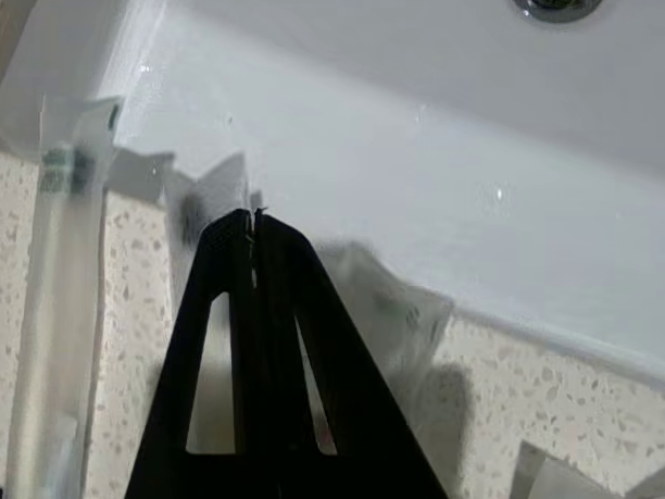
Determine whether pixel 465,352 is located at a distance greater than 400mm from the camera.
no
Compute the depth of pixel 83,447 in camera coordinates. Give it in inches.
10.3in
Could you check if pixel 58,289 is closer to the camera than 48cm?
yes
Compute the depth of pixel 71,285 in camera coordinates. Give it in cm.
26.2cm
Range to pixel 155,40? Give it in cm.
41.8cm
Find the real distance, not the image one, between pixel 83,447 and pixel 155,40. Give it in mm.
258mm
